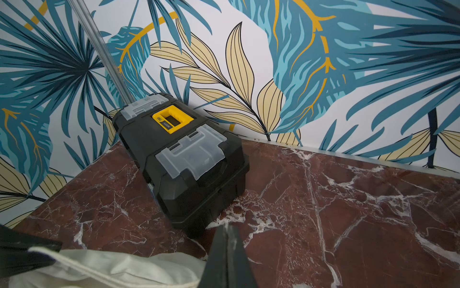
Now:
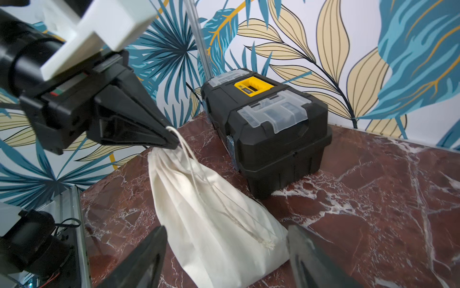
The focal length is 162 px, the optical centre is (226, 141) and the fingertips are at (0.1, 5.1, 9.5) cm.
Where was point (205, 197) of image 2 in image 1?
out of view
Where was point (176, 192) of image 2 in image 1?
out of view
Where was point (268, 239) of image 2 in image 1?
out of view
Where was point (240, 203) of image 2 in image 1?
[161, 278]
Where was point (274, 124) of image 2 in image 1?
[194, 171]
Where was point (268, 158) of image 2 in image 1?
[194, 204]
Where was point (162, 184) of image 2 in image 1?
out of view
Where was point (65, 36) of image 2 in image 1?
out of view
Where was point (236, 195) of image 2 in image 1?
[155, 271]
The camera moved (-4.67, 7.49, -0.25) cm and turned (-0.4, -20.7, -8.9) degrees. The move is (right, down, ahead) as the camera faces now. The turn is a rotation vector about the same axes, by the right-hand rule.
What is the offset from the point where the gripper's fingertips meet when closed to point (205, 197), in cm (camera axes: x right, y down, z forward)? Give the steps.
Same point in image 1: out of view, so can't triangulate
Depth ~ 20.1 cm
Right of the camera ~ -2.5 cm
Down from the camera ~ 6.5 cm
From the fingertips = (right, down, depth) - fingertips = (-2.5, 6.5, 20.1) - (0.1, 5.1, 9.5) = (-2.6, 1.4, 10.6) cm
Between the fingers? no
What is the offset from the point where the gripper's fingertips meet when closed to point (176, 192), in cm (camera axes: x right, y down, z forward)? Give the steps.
Same point in image 1: out of view, so can't triangulate
Depth ~ 19.4 cm
Right of the camera ~ -6.0 cm
Down from the camera ~ 5.7 cm
From the fingertips = (right, down, depth) - fingertips = (-6.0, 5.7, 19.4) - (0.1, 5.1, 9.5) = (-6.1, 0.6, 9.9) cm
Between the fingers? no
